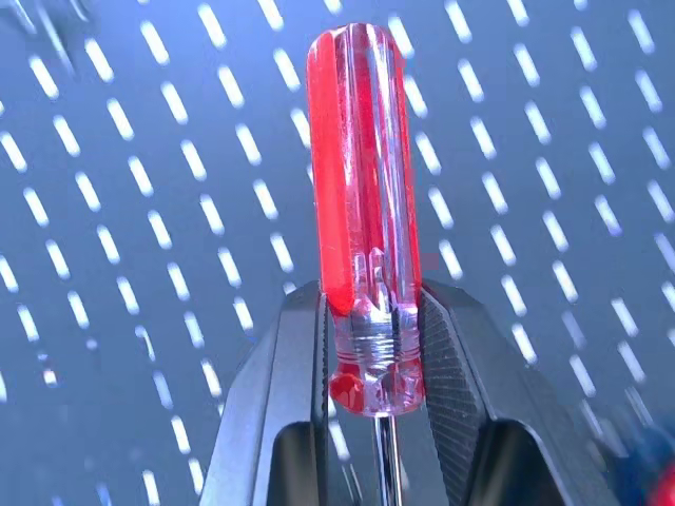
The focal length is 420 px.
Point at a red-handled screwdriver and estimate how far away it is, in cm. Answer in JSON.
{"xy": [369, 252], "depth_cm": 9.2}
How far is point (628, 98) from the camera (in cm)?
14.8
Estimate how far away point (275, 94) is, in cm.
14.7
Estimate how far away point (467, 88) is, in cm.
14.7
